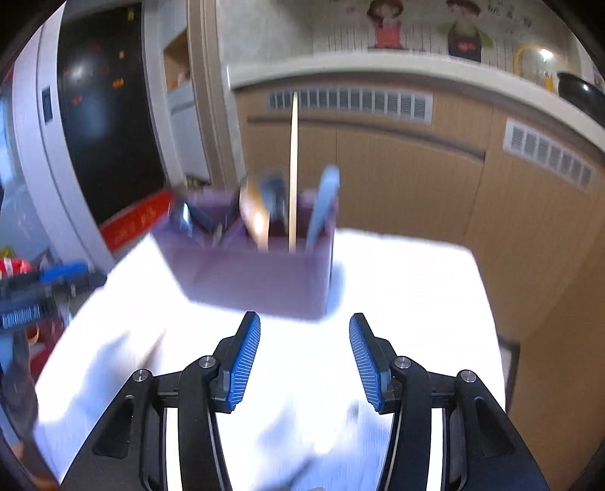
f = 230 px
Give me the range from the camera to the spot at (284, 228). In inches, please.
Close to 9.6 in.
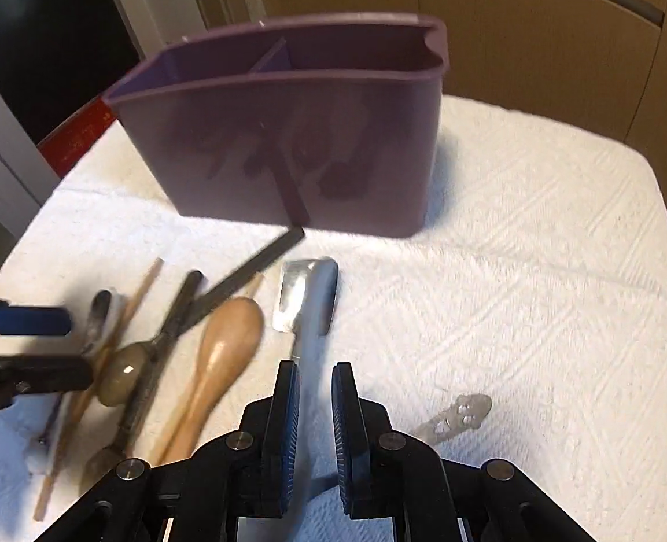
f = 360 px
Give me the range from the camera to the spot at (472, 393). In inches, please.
Close to 6.2 in.
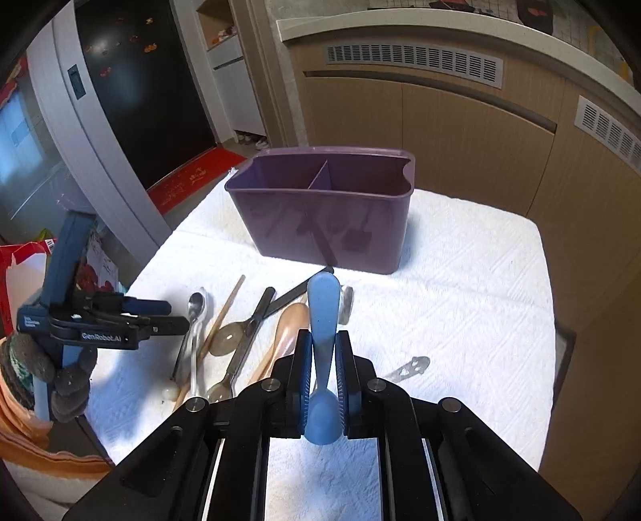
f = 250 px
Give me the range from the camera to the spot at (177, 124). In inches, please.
Close to 64.8 in.
